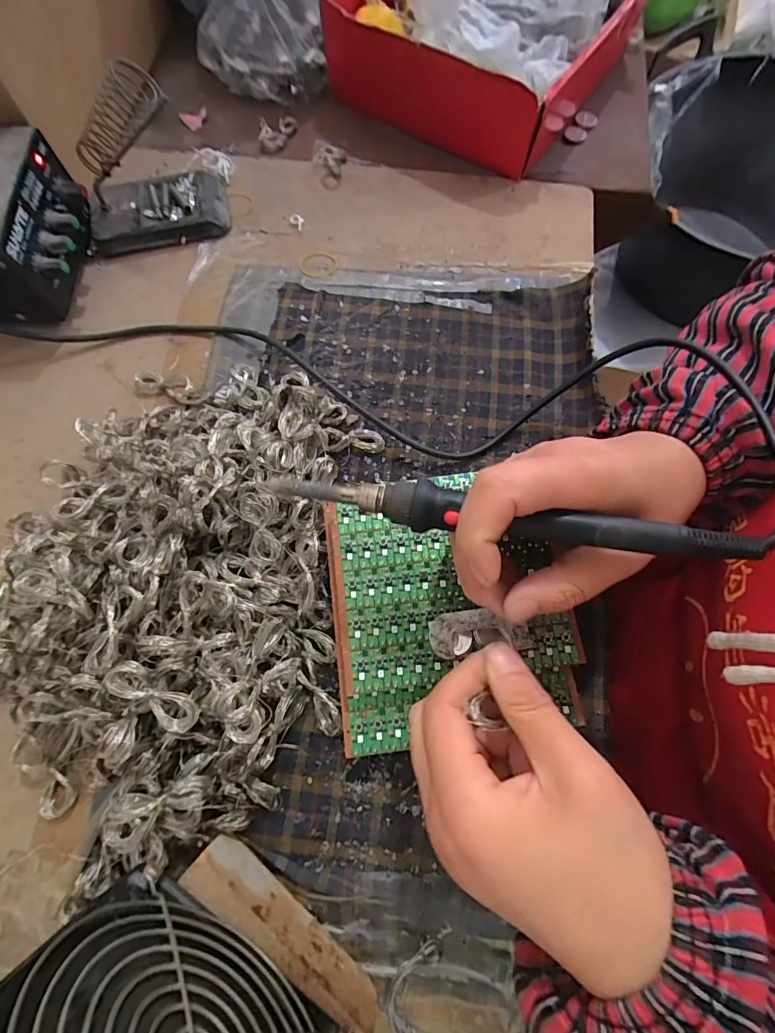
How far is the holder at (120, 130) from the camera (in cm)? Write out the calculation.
Edges: (153, 77), (93, 191)
Real span ≈ 9.3 cm
Apparent span = √((153 − 93)² + (191 − 77)²) = 129 px
Focal length ≈ 450 px
Depth = focal length × real span ÷ apparent span = 450 × 9.3 ÷ 129 = 32.4 cm
